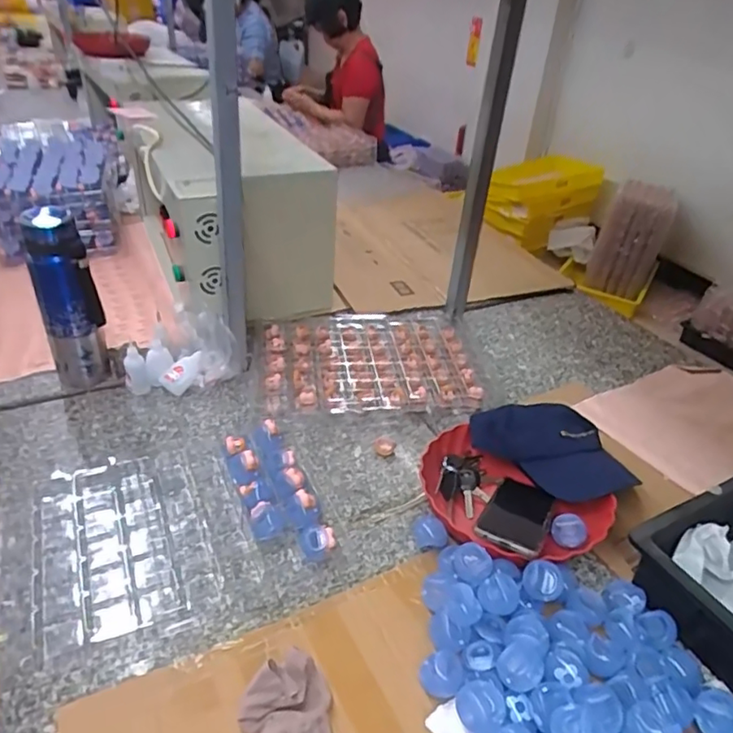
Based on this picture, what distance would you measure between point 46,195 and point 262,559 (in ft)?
3.22

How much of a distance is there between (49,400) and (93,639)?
451 millimetres

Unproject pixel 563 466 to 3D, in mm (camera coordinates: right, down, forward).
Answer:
(266, 134, 783)

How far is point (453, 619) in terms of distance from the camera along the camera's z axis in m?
0.60

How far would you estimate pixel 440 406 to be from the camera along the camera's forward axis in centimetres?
92.9

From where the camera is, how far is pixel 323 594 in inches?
26.16

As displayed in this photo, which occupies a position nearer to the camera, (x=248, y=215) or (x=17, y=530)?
(x=17, y=530)

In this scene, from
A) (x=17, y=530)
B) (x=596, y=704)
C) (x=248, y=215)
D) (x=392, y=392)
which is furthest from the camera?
(x=248, y=215)

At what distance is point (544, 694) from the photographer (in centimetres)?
52.0

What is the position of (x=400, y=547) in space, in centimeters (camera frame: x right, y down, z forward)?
(4.2, 22.6, 72.5)

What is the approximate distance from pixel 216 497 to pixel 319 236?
578 mm

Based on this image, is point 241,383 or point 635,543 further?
point 241,383

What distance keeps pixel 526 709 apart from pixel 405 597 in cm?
17.2

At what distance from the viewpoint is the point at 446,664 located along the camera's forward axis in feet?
1.87

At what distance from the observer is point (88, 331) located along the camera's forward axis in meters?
0.91

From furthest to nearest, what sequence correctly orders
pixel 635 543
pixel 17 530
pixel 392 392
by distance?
pixel 392 392, pixel 17 530, pixel 635 543

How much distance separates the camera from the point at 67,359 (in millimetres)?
915

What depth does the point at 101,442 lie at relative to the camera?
0.85m

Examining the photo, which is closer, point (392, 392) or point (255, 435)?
point (255, 435)

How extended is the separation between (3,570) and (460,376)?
685 mm

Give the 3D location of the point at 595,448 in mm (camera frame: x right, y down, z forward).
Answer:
(315, 114, 800)

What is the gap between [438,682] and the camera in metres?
0.56

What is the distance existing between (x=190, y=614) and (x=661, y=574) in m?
0.51
